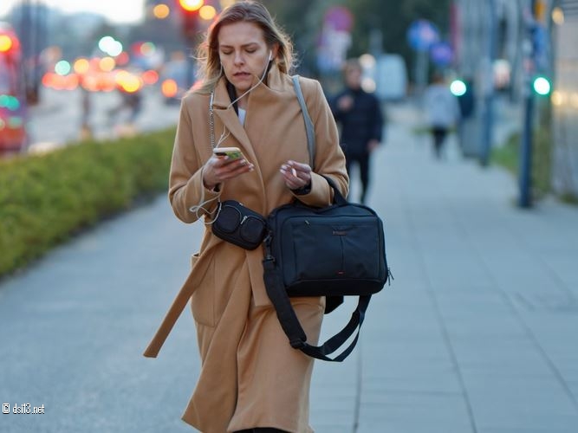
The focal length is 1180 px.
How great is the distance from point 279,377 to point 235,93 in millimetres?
973

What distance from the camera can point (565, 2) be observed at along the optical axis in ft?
45.8

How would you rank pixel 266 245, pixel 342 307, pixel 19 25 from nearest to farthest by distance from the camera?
1. pixel 266 245
2. pixel 342 307
3. pixel 19 25

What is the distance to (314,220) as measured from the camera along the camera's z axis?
3.77 metres

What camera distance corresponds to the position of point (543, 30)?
46.1 feet

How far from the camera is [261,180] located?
3.88 metres

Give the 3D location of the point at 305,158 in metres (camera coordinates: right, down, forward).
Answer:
(0.06, -0.19, 3.94)

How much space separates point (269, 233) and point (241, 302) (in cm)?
26

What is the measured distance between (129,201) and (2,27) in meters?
10.5

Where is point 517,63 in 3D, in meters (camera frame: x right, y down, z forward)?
(7.71, -5.15, 39.66)

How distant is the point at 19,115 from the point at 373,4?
39146mm

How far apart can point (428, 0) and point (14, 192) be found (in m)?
48.2

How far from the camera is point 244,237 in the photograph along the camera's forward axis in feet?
12.5

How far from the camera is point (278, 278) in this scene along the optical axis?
3.76 m

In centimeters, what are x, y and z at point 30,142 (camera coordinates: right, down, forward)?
(-509, -146, 2319)

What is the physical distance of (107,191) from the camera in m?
13.6

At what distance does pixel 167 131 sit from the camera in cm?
2083

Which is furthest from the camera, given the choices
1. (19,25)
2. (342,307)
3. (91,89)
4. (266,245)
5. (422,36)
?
(91,89)

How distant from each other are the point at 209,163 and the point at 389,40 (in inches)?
2290

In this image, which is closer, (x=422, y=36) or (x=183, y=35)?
(x=183, y=35)

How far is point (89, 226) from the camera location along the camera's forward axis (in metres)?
12.8

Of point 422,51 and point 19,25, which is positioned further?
point 422,51

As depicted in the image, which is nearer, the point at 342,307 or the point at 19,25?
the point at 342,307
